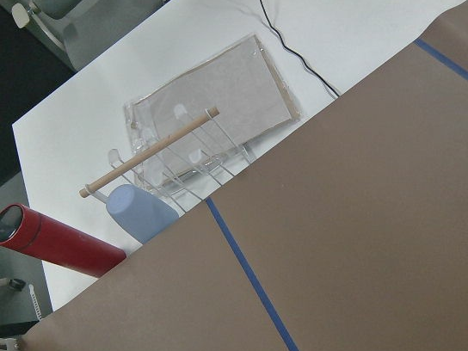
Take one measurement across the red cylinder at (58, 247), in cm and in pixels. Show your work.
Physical size ≈ 5.9 cm
Endpoints: (53, 262), (66, 225)
Apparent size = √((66 − 53)² + (262 − 225)²) = 39 px
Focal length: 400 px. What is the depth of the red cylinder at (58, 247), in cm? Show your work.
Depth = focal length × physical size ÷ apparent size = 400 × 5.9 ÷ 39 = 60.5 cm
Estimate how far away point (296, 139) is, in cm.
61.0
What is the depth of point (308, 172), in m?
0.578
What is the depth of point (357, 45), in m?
0.785
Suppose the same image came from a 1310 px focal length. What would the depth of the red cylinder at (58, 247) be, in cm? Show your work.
Depth = focal length × physical size ÷ apparent size = 1310 × 5.9 ÷ 39 = 198.2 cm
